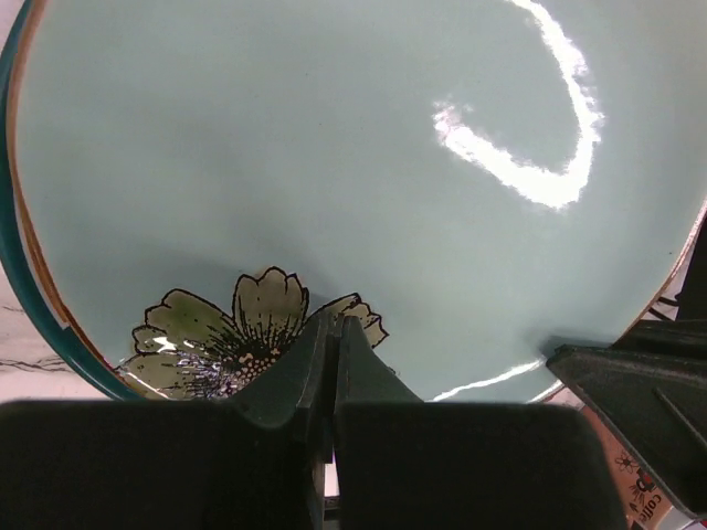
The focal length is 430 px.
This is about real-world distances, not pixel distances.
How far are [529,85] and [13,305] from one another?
19.0 cm

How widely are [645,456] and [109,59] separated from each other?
220 mm

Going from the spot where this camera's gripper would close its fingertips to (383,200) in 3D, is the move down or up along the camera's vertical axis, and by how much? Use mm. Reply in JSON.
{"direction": "up", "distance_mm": 42}

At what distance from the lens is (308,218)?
0.465 ft

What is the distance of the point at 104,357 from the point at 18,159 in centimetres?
6.4

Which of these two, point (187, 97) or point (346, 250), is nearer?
point (187, 97)

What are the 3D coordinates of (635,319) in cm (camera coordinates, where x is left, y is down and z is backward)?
(-10.6, 1.9, -16.4)

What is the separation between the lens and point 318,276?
0.15 m

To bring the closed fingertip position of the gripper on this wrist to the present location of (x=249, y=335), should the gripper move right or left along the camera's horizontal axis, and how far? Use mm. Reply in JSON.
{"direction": "left", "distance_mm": 31}

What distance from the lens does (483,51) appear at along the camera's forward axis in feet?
0.40

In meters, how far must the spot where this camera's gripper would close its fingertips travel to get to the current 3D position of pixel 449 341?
0.04

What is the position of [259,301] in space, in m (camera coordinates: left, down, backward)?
(0.034, 0.011, -0.148)

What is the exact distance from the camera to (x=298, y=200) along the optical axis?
139 mm

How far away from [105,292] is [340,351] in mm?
82

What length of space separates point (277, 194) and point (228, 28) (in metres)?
0.05

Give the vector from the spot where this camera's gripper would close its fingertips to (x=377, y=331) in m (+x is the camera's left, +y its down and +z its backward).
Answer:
(-0.014, 0.004, -0.010)

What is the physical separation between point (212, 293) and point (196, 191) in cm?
3.4

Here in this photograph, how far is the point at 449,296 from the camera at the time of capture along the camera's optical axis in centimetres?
15.8

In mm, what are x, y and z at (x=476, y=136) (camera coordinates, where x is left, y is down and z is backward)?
(-38, -42, -136)

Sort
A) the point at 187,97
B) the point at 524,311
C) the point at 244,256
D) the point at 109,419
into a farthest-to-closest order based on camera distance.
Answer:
the point at 524,311 → the point at 244,256 → the point at 187,97 → the point at 109,419

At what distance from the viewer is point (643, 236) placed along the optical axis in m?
0.15

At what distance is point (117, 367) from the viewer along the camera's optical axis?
5.62 inches

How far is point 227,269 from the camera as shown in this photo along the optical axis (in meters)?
0.14

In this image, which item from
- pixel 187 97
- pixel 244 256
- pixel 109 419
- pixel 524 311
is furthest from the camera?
pixel 524 311

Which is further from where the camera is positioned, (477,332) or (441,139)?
(477,332)

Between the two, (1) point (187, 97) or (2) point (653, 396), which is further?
(2) point (653, 396)

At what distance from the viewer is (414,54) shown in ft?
0.40
